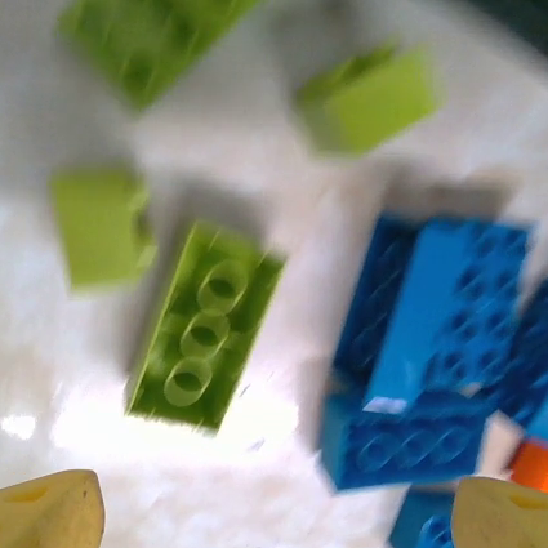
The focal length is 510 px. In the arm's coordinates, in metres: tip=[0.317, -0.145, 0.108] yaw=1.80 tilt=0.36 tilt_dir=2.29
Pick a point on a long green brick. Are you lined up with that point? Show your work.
Long green brick: at (204, 325)
Spot straight below the gripper: (204, 358)
Offset right in the picture ≈ 0.001 m
Offset up in the picture ≈ 0.010 m
Picture right, in the arm's axes = (cos(yaw), sin(yaw)) = (cos(1.80), sin(1.80)) = (-0.227, 0.974)
Picture up, in the arm's axes = (-sin(yaw), cos(yaw)) = (-0.974, -0.227)
Move = offset right × picture right + offset up × picture up = 0.001 × (-0.227, 0.974) + 0.010 × (-0.974, -0.227) = (-0.010, -0.001) m
Goal = tip + move = (0.317, -0.145) + (-0.010, -0.001) = (0.307, -0.146) m
Length of the move = √((-0.010)² + (-0.001)²) = 0.010 m
Lined up (within 0.02 m)? 0.010 < 0.02, so yes
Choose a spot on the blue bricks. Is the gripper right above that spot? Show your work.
Blue bricks: at (439, 335)
Spot straight below the gripper: (204, 358)
Offset right in the picture ≈ 0.086 m
Offset up in the picture ≈ -0.001 m
Picture right, in the arm's axes = (cos(yaw), sin(yaw)) = (cos(1.80), sin(1.80)) = (-0.227, 0.974)
Picture up, in the arm's axes = (-sin(yaw), cos(yaw)) = (-0.974, -0.227)
Move = offset right × picture right + offset up × picture up = 0.086 × (-0.227, 0.974) + (-0.001) × (-0.974, -0.227) = (-0.019, 0.084) m
Goal = tip + move = (0.317, -0.145) + (-0.019, 0.084) = (0.298, -0.061) m
Length of the move = √((-0.019)² + 0.084²) = 0.086 m
Lined up (within 0.02 m)? 0.086 ≥ 0.02, so no
